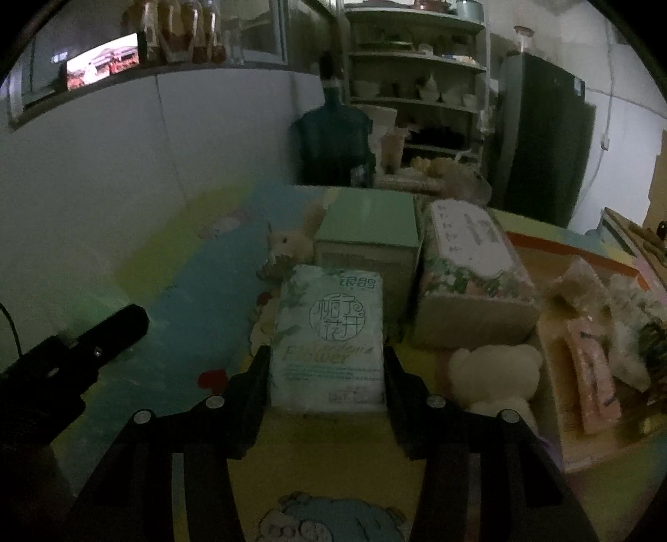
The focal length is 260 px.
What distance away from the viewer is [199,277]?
0.247 meters

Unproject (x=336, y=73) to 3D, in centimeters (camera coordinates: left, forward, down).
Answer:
(-2.8, 66.0, -72.3)

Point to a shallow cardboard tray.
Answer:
[559,400]

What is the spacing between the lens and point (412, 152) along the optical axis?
1570 millimetres

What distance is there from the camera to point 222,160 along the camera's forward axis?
0.482 m

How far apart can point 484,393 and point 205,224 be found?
37.8cm

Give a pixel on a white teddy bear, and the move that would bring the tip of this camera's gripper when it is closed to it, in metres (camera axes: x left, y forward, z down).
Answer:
[496, 371], offset (-0.089, -0.019, 0.010)

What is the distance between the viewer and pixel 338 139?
79.8 centimetres

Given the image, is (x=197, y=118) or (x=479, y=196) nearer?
(x=197, y=118)

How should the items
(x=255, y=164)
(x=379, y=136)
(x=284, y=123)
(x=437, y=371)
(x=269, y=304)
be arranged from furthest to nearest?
(x=379, y=136) → (x=284, y=123) → (x=255, y=164) → (x=269, y=304) → (x=437, y=371)

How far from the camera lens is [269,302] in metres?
0.213

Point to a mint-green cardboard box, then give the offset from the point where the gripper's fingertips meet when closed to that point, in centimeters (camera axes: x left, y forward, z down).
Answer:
(369,237), offset (-2.4, 2.4, -6.5)

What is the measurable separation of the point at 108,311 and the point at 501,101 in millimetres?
2314

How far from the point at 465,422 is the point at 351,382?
0.154 ft

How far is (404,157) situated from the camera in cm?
155.2

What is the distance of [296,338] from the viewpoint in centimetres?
10.7

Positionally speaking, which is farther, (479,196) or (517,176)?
(517,176)

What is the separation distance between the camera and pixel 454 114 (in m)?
1.466

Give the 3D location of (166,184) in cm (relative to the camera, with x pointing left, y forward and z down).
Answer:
(27.2, 34.6, -16.8)

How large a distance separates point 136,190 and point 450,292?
41.4cm

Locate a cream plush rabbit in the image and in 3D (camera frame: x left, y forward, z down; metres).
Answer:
(292, 244), at (0.029, 0.206, -0.033)

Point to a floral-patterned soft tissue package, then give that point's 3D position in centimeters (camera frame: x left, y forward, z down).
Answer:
[471,267], at (-8.9, 14.1, -1.1)
